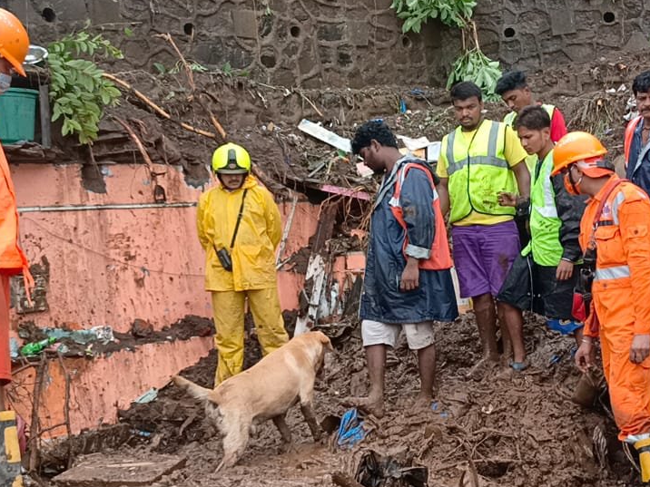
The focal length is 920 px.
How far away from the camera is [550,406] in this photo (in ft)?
19.3

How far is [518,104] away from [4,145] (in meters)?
3.88

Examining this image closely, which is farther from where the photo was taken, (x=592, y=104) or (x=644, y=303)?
(x=592, y=104)

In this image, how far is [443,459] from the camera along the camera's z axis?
18.4 ft

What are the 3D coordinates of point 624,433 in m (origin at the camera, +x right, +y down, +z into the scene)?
(1.61, 1.02, 4.80)

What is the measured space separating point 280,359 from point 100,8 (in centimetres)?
512

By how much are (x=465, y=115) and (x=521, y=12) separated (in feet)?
17.1

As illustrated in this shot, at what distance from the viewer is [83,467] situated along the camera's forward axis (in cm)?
560

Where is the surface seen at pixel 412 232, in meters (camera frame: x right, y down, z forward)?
(0.60, -0.07, 6.28)

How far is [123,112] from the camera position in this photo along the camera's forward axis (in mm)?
8320

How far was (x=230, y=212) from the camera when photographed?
746 centimetres

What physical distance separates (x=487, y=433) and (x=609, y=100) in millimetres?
4269

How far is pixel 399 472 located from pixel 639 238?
183 centimetres

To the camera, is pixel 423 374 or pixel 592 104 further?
pixel 592 104

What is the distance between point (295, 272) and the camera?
8837 mm

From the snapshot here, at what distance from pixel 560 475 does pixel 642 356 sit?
3.76 feet

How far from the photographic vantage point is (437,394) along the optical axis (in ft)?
21.3

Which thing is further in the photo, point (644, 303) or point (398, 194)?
point (398, 194)

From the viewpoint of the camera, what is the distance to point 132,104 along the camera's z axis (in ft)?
28.2

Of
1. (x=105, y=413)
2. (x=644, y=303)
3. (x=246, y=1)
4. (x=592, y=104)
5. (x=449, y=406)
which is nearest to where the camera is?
(x=644, y=303)

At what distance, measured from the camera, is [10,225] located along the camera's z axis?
4.50m

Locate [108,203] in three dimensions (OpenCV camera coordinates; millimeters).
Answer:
(-1801, -331, 7966)

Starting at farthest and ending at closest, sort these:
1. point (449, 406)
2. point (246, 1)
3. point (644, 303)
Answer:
point (246, 1) → point (449, 406) → point (644, 303)
